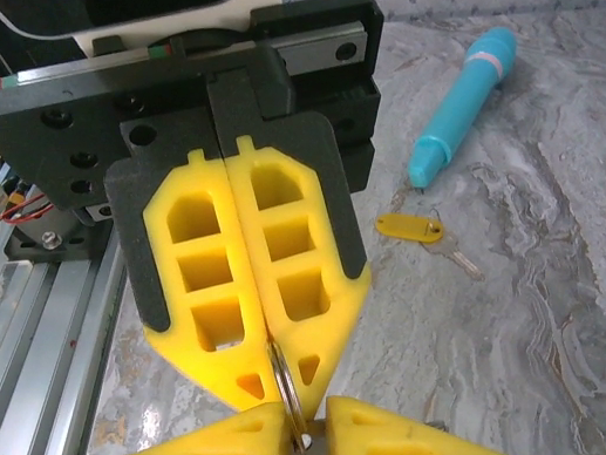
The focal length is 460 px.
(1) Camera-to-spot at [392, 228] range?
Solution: Roughly 33.2 centimetres
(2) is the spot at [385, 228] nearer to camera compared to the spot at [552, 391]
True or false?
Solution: False
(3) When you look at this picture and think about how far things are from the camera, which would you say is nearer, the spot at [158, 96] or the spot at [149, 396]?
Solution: The spot at [158, 96]
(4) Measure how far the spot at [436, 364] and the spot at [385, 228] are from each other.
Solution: Roughly 10.9 centimetres
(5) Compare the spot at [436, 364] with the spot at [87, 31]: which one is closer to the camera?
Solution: The spot at [87, 31]
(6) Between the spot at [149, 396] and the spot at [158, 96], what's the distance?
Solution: Roughly 19.7 centimetres
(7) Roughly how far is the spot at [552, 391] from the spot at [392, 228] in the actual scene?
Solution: Roughly 14.4 centimetres
